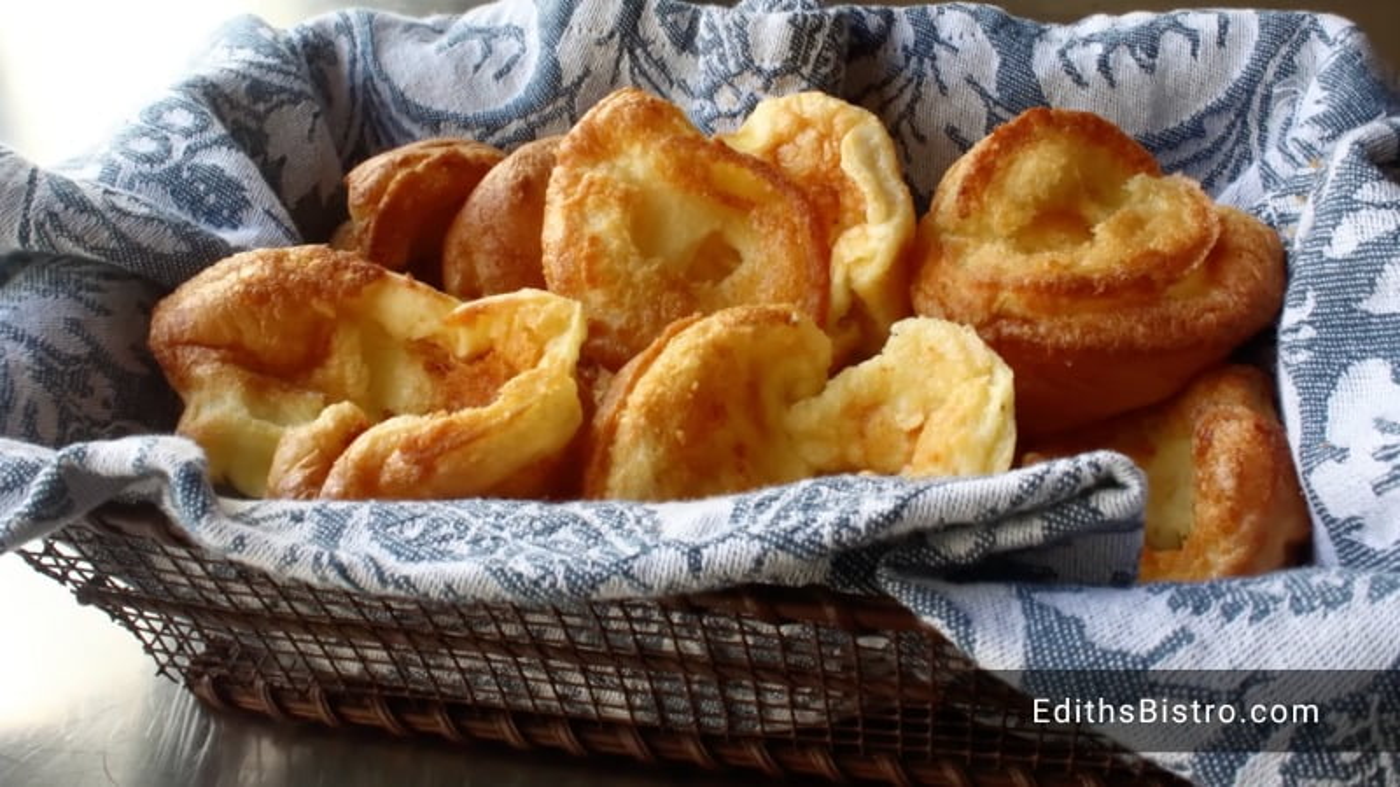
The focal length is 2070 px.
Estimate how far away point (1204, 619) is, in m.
0.354
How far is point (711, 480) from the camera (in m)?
0.418
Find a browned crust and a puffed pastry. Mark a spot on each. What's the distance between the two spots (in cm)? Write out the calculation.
Browned crust: pixel (1094, 305), depth ~ 44.6 cm
Puffed pastry: pixel (368, 380), depth ~ 45.4 cm
Difference across the image ~ 15.8 cm
Depth difference = 45.4 - 44.6 = 0.8 cm
Total distance = sqrt(difference across the image**2 + depth difference**2) = sqrt(15.8**2 + 0.8**2) = 15.8 cm
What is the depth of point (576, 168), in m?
0.469
